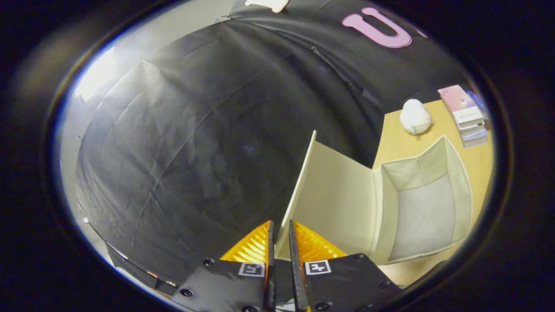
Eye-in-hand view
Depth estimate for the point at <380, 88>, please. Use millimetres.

Maybe 614 millimetres.

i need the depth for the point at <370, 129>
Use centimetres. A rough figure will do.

The depth is 73 centimetres.

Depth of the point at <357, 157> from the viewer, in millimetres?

It's 662 millimetres away.

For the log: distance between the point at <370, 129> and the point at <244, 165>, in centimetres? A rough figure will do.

approx 73 centimetres

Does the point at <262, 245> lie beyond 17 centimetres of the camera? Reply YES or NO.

NO.

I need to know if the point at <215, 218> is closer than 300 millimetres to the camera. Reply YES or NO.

NO.

